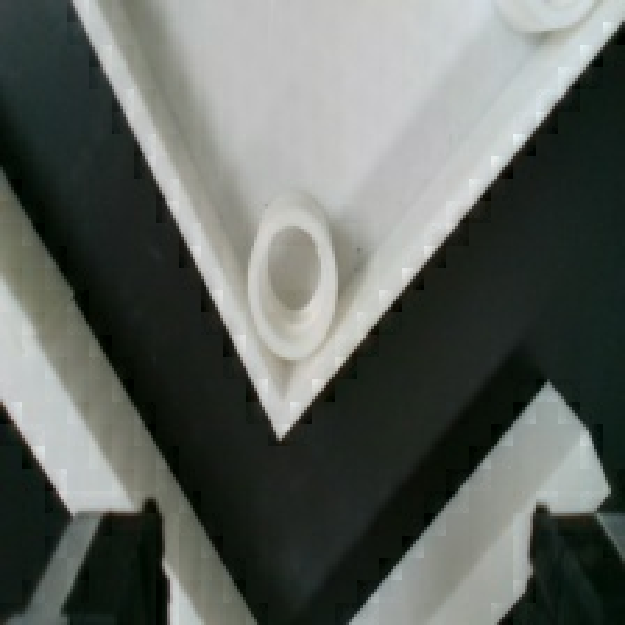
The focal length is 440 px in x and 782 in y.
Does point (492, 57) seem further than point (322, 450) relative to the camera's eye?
No

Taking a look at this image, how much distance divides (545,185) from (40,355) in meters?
0.20

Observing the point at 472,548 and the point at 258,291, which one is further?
the point at 472,548

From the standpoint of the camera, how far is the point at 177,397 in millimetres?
198

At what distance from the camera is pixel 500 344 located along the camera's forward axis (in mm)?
199

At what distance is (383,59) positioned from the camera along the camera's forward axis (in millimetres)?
174

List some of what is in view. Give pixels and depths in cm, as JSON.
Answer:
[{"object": "round socket", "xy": [294, 280], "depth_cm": 18.7}]

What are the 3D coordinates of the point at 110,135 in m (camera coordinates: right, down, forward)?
(-0.084, -0.039, 0.179)

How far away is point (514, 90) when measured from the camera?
169 millimetres

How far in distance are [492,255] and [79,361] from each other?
0.571 ft

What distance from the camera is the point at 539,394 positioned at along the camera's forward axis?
0.20 m

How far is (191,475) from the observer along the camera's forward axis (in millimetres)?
204

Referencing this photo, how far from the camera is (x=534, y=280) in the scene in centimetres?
19.5

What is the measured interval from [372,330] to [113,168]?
115 mm

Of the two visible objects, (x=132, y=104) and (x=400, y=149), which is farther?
(x=400, y=149)

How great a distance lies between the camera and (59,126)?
0.18 metres

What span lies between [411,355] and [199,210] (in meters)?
0.10

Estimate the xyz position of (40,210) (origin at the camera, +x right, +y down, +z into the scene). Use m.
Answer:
(-0.114, -0.022, 0.182)
